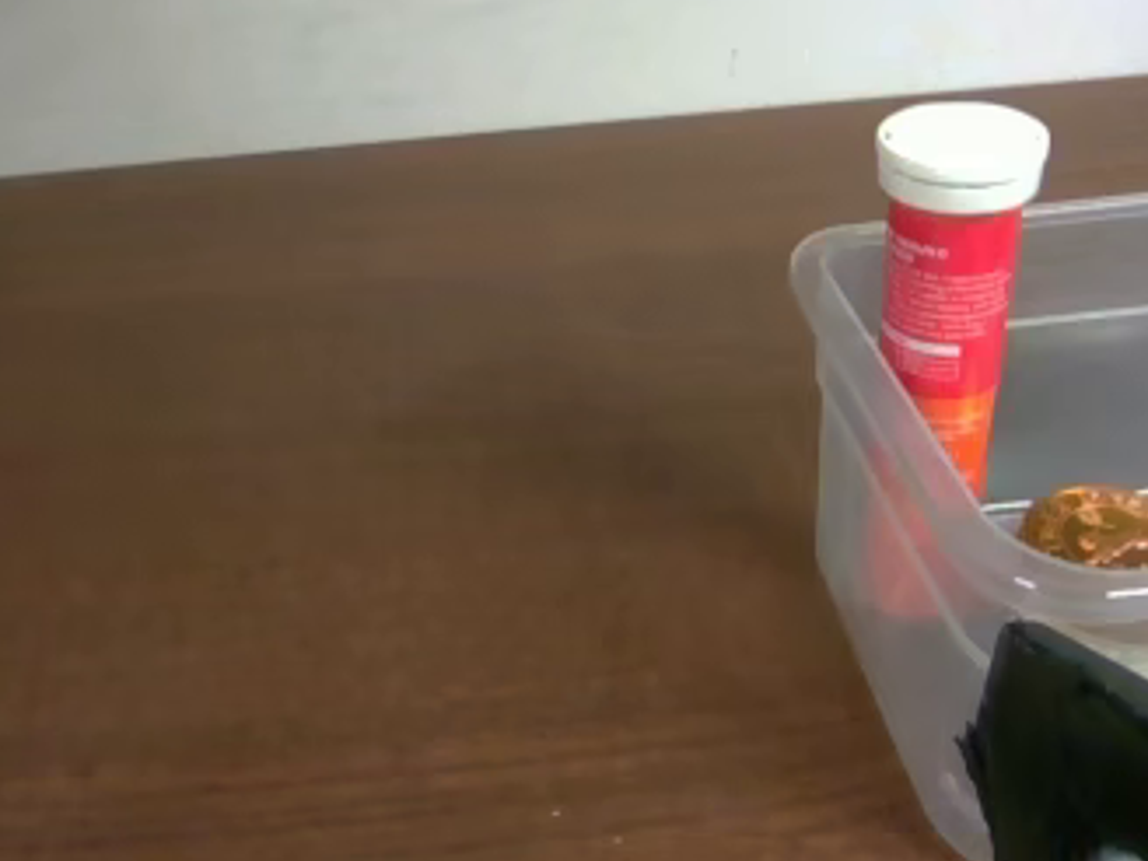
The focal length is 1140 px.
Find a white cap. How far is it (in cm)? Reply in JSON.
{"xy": [960, 148], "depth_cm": 24.2}
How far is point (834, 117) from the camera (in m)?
0.601
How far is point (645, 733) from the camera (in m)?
0.286
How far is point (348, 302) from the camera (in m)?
0.482
